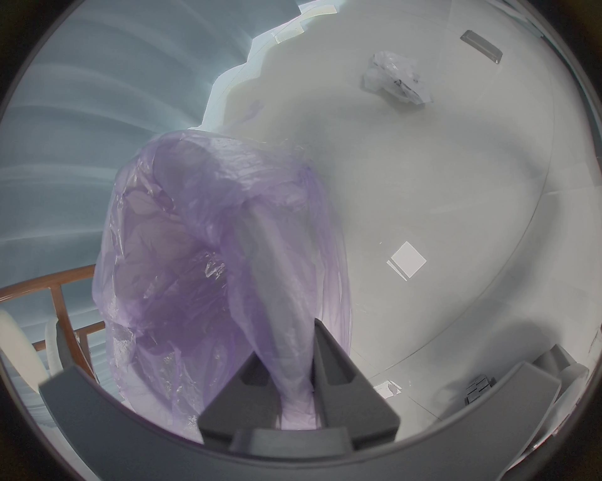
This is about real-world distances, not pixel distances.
1. Work out how far point (442, 278) is from point (434, 318). No need to be exact.
3 inches
2. What depth would a depth sensor at the camera report for point (432, 265)? No need to be exact.
8 inches
3. If I'm looking through this camera, how far away is point (434, 318)? No need to be exact.
8 inches
4. In three-dimensional space, how far apart are point (300, 153) and point (393, 124)? No need to be exact.
7 inches
5. Compute the norm of the vector from point (432, 265) to point (442, 312). No need to be exact.
4 inches
6. Tell me the distance from the camera to point (442, 312). No need to be exact.
8 inches
7. Where along the depth axis is point (393, 124), counting from the camera? No need to be exact.
8 inches
8. Range to point (442, 278)? No need to be exact.
8 inches
